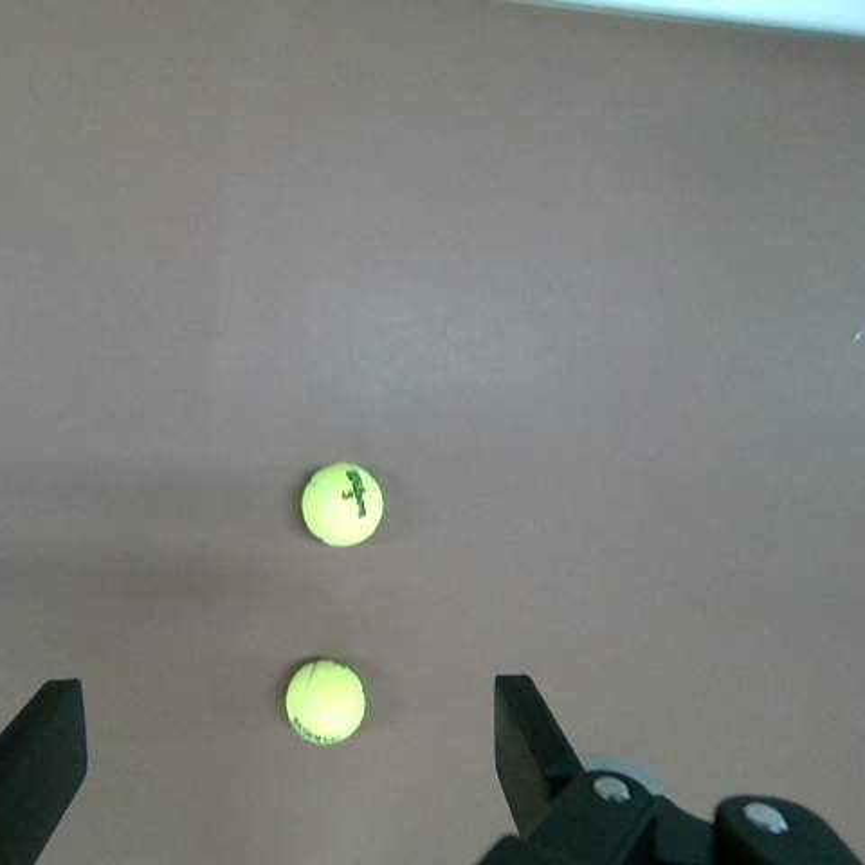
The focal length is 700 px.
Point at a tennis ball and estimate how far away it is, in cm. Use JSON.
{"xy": [325, 701], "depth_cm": 57.2}
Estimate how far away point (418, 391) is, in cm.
61.7
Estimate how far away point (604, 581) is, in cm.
63.7
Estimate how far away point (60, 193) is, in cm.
58.8
